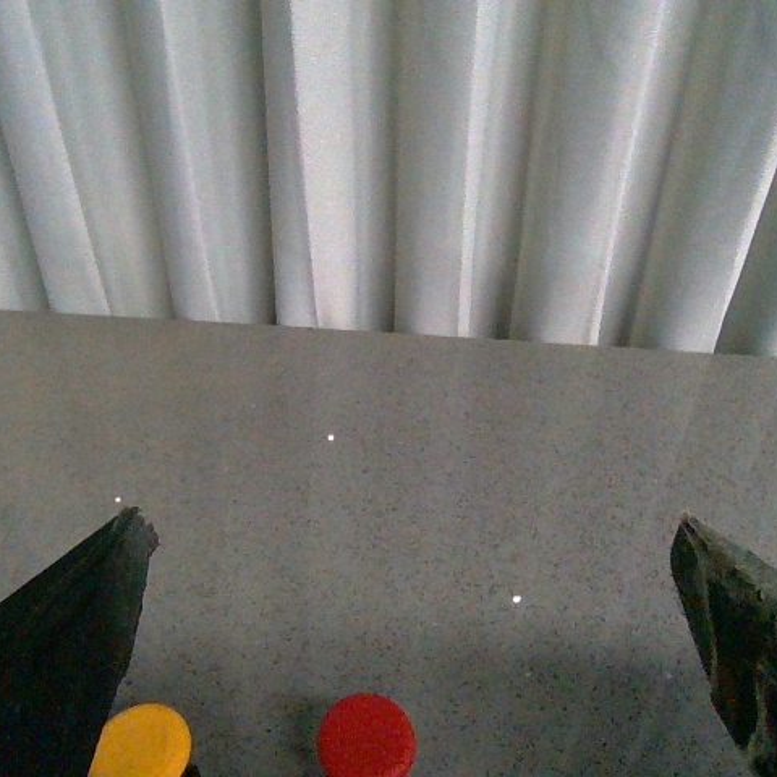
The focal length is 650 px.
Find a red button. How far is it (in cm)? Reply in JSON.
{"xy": [365, 737], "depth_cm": 24.4}
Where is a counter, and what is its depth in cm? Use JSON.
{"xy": [476, 454], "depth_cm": 52.7}
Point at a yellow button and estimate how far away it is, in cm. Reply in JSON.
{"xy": [141, 740], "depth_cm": 24.4}
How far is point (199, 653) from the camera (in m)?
0.36
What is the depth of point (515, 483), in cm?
49.3
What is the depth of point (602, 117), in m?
0.55
